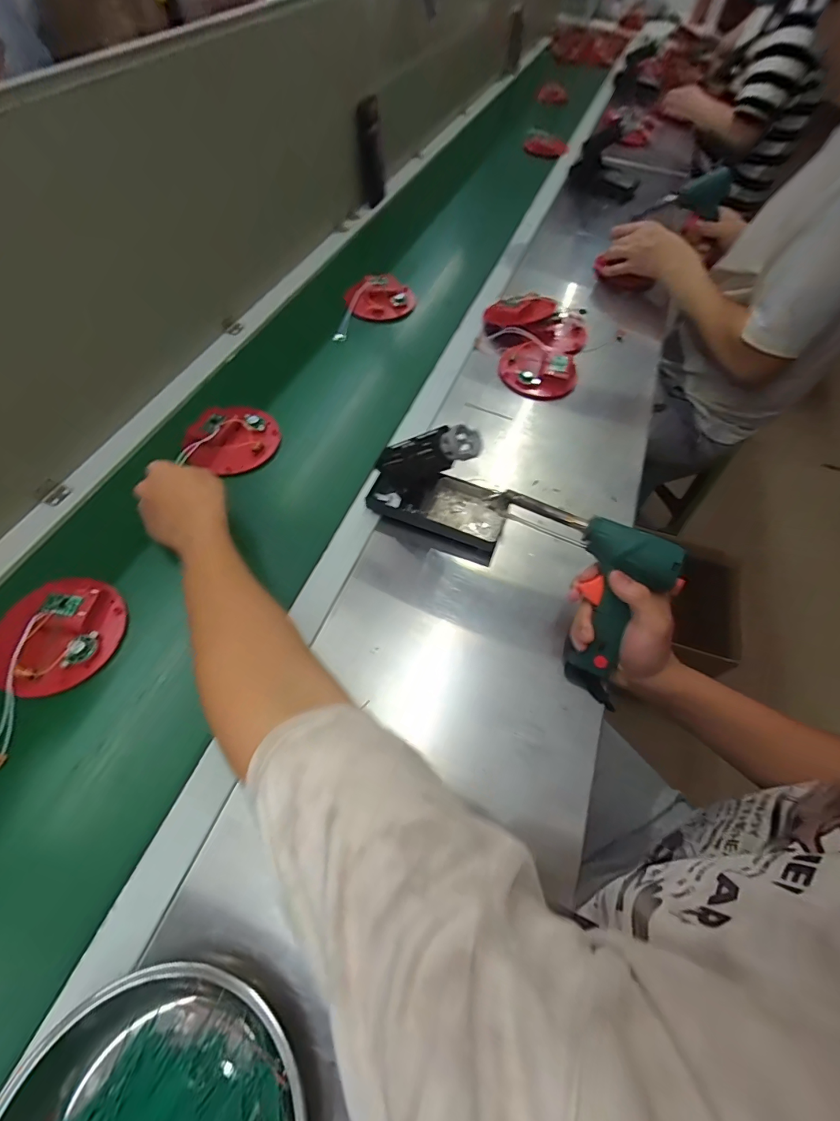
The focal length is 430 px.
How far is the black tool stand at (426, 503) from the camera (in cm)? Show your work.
Endpoints: (377, 460), (505, 521)
True span ≈ 16.0 cm
Span in the image = √((505 − 377)² + (521 − 460)²) = 142 px
Distance = focal length × true span ÷ span in the image = 430 × 16.0 ÷ 142 = 48.5 cm
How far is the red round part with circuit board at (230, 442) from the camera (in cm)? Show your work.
Endpoints: (182, 442), (280, 442)
True span ≈ 13.2 cm
Span in the image = 280 − 182 = 98 px
Distance = focal length × true span ÷ span in the image = 430 × 13.2 ÷ 98 = 57.9 cm
